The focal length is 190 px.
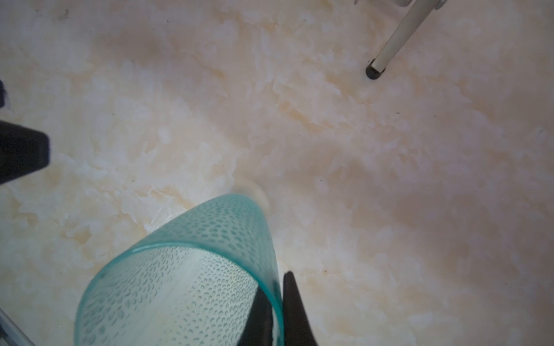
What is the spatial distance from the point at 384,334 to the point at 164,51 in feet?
1.17

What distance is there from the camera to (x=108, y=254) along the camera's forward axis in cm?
20.7

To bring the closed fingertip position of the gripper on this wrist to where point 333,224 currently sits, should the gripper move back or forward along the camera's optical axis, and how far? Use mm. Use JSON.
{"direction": "forward", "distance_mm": 102}

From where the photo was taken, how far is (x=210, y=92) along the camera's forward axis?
208mm

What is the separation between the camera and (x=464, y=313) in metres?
0.19

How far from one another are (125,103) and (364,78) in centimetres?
25.7

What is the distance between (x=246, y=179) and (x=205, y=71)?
4.68 inches

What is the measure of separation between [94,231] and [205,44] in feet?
0.74

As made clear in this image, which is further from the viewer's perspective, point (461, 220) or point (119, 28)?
point (119, 28)

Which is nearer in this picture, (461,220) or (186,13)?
(461,220)

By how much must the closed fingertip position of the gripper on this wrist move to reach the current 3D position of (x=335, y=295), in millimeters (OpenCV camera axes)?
(61, 64, 99)

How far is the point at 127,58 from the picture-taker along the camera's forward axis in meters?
0.21

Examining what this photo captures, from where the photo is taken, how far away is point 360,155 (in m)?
0.20

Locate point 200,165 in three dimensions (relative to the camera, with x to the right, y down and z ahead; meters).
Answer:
(-0.080, -0.008, 0.205)

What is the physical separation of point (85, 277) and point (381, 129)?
34.4 cm

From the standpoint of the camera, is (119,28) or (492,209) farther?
(119,28)

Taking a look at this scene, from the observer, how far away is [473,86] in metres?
0.20

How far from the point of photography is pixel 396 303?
19.0cm

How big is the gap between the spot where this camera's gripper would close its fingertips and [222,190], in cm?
12.7

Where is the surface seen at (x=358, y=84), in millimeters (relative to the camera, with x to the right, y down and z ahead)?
(86, -86, 200)

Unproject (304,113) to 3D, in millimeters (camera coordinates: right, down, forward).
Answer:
(30, -59, 202)

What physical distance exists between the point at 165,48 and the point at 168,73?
27mm

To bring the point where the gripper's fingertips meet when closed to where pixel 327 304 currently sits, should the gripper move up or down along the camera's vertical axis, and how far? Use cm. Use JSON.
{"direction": "down", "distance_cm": 7.2}

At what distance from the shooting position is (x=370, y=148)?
0.648ft

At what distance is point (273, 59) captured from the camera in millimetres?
206
